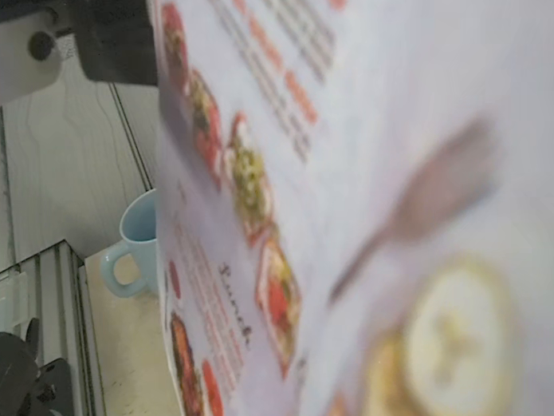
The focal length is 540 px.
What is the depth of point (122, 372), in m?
0.559
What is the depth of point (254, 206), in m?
0.087
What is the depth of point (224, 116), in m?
0.088
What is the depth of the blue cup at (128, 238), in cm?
57.6
